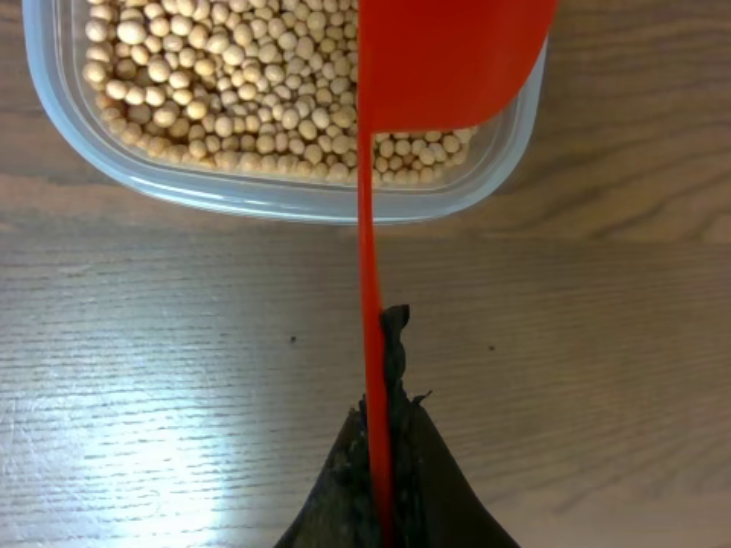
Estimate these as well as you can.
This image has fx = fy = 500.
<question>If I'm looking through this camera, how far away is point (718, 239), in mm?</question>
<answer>301 mm</answer>
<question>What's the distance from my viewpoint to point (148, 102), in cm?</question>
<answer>16.1 cm</answer>
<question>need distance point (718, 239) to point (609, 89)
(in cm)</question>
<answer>12.4 cm</answer>
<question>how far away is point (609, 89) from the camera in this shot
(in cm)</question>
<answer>26.1 cm</answer>
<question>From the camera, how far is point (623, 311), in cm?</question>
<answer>29.5 cm</answer>
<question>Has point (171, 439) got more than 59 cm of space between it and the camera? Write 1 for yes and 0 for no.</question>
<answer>0</answer>
